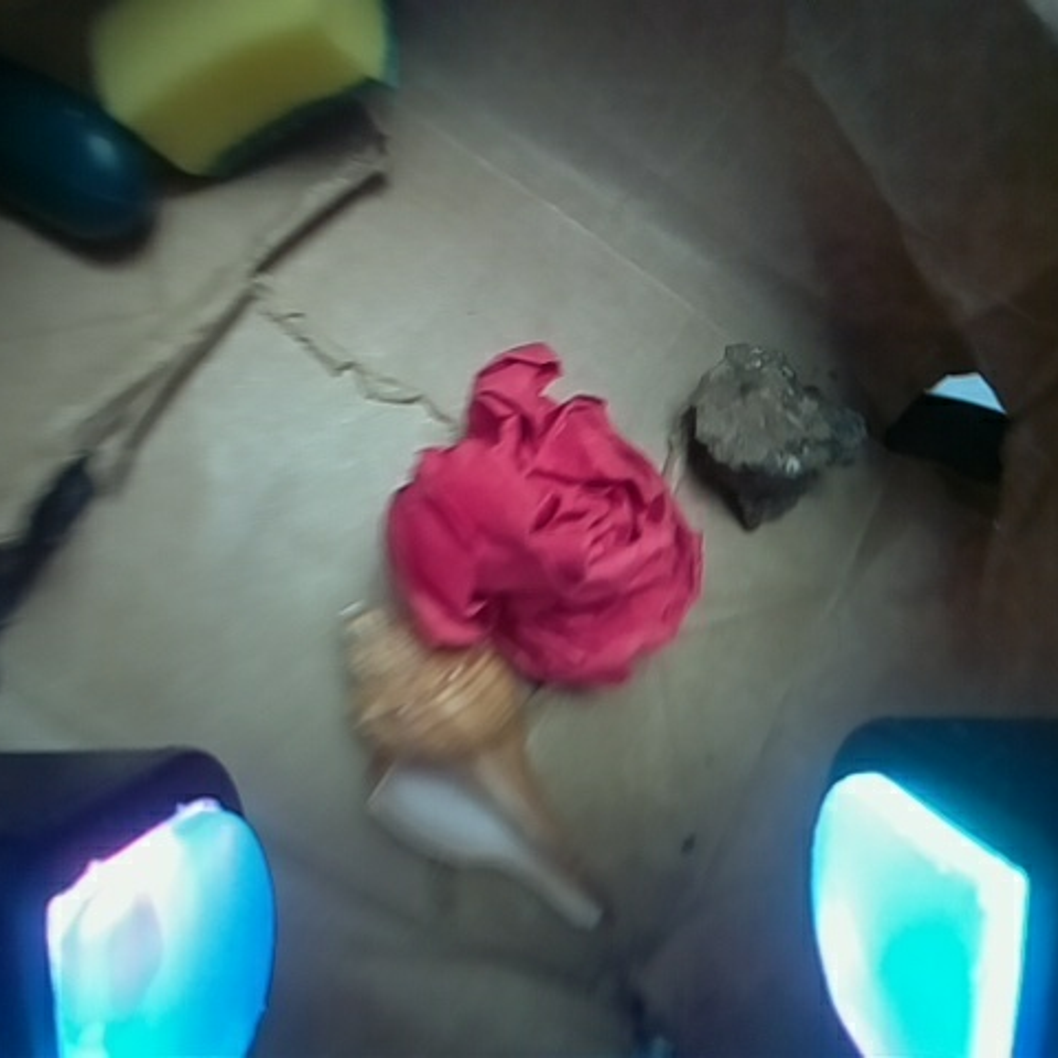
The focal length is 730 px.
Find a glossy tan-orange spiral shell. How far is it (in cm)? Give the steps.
Pixel: (428, 704)
Endpoints: (400, 757), (439, 651)
Apparent size = sqrt((439 - 400)**2 + (757 - 651)**2) = 113 px
True size ~ 2.0 cm
Depth = focal length * true size / apparent size = 730 * 2.0 / 113 = 12.9 cm
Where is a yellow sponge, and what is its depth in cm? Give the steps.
Pixel: (201, 76)
Endpoints: (98, 87), (355, 87)
Apparent size = 355 - 98 = 257 px
True size ~ 4.8 cm
Depth = focal length * true size / apparent size = 730 * 4.8 / 257 = 13.6 cm
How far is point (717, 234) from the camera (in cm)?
17.7
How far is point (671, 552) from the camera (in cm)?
13.9
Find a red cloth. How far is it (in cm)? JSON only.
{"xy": [541, 538], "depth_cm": 11.1}
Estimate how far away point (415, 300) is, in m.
0.162
